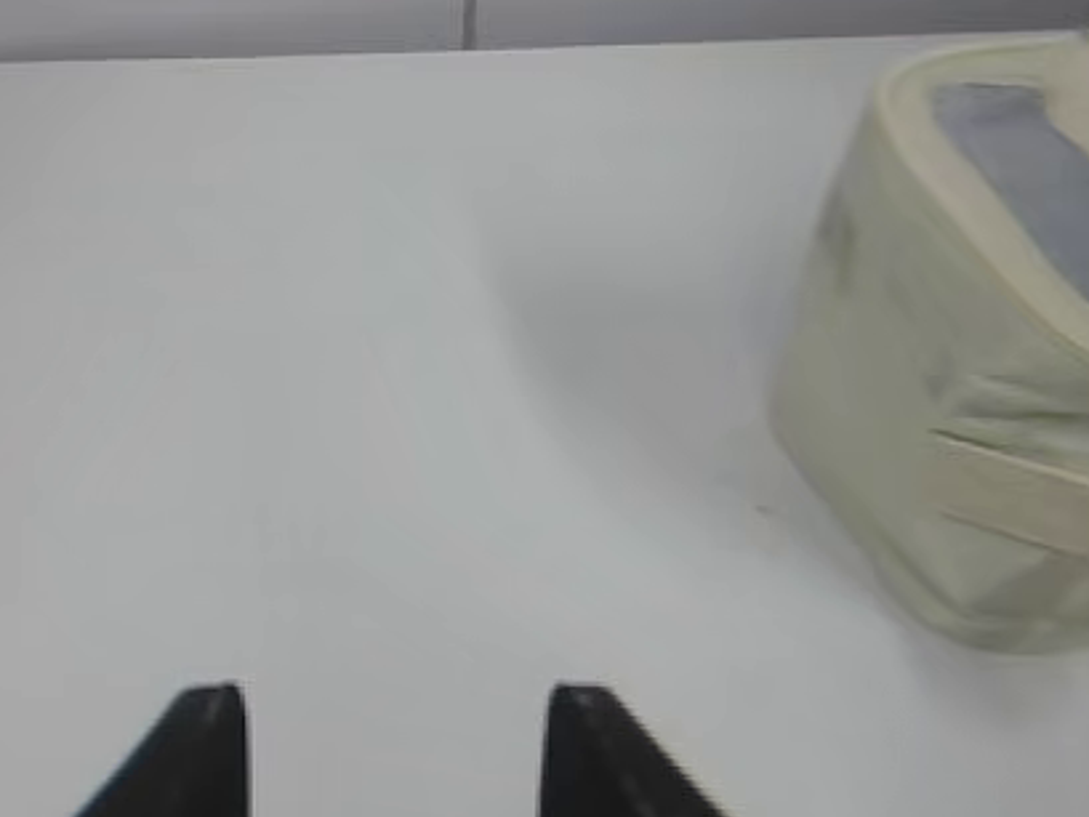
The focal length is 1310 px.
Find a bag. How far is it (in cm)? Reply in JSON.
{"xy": [997, 379], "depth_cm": 37.2}
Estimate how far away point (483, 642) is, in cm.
43.6
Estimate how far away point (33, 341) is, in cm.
54.7
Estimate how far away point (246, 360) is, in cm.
53.8
